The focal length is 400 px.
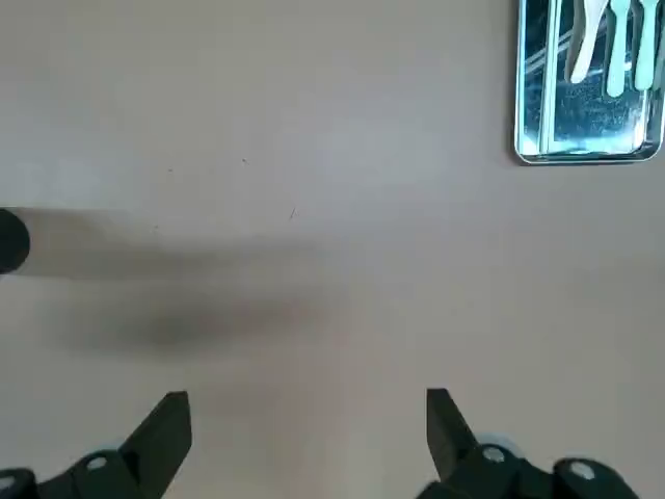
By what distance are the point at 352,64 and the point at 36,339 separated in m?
0.602

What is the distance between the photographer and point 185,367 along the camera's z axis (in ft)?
1.959

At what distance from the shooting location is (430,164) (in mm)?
569

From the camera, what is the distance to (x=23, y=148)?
0.550 m

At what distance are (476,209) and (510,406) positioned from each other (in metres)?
0.312

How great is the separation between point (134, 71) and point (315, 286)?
38.6 centimetres

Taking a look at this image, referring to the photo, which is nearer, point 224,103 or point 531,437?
point 224,103

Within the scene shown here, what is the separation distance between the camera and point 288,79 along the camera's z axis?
21.61 inches

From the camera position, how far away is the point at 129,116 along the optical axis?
549 millimetres

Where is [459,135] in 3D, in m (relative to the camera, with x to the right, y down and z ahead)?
(0.177, -0.163, 0.565)

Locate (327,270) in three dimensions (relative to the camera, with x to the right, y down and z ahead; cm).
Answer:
(-0.9, 2.8, 58.5)

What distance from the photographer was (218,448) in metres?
0.615

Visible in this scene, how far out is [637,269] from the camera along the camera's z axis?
0.596m

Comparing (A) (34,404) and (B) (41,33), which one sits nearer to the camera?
(B) (41,33)

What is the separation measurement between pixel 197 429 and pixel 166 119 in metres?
0.459

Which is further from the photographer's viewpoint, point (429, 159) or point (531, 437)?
point (531, 437)

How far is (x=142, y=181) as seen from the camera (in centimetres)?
56.1

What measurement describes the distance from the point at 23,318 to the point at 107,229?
18.4 centimetres

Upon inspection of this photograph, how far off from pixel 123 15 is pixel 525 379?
2.541ft

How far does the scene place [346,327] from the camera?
59.6 centimetres

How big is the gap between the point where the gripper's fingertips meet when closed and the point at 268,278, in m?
0.437

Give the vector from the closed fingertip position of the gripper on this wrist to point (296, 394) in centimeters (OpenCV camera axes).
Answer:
(-4.8, 16.2, 45.2)

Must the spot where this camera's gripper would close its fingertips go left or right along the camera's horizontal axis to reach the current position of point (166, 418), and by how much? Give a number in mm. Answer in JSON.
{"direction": "left", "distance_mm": 45}

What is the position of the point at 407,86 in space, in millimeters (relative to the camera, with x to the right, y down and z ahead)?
(102, -227, 554)

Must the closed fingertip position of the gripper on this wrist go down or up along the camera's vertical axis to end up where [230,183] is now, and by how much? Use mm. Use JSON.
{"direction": "up", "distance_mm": 150}
